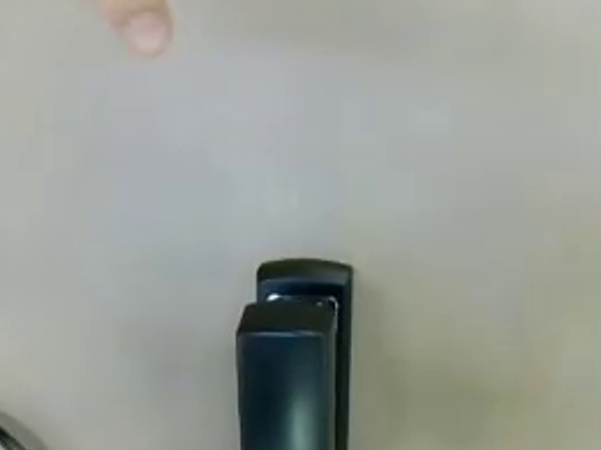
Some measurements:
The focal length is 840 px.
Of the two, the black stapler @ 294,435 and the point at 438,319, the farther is the point at 438,319.
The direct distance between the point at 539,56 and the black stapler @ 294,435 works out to 6 in.
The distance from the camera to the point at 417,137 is 11 in.
